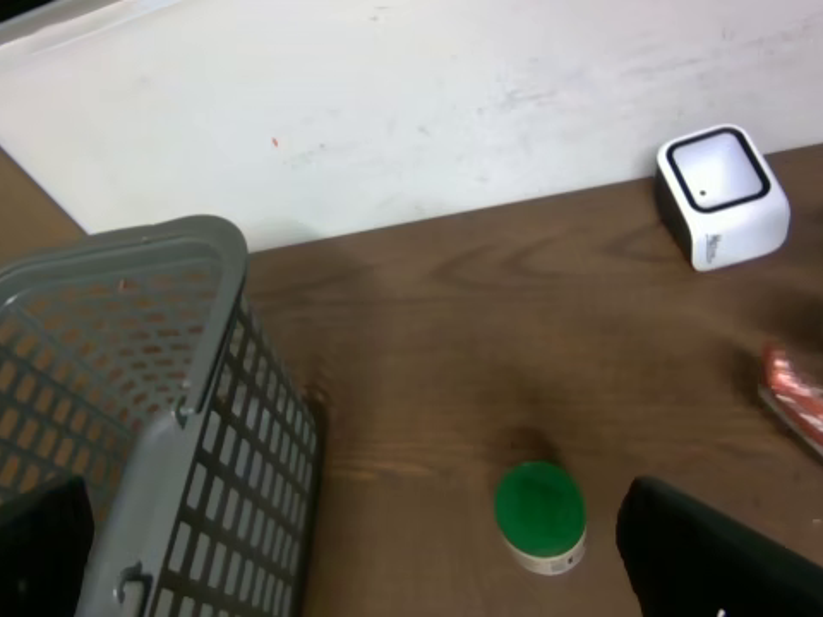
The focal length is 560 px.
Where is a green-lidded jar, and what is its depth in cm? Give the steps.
Location: (539, 497)
Opposite edges: (496, 518), (585, 518)
Apparent span = 585 - 496 = 89 px
Physical span ≈ 6.4 cm
Depth = focal length * physical span / apparent span = 560 * 6.4 / 89 = 40.3 cm
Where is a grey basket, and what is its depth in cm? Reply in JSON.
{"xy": [96, 374], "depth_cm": 57.9}
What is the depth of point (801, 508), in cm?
42.3
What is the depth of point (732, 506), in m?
0.439
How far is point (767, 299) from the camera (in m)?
0.525
